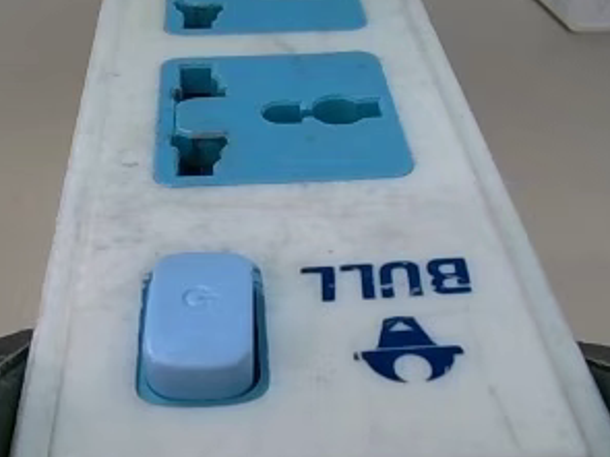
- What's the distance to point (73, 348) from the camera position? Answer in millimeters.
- 75 mm
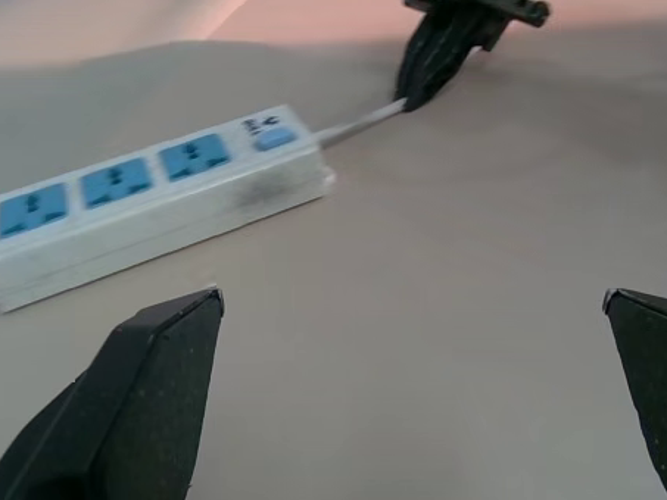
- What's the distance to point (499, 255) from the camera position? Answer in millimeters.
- 274 mm
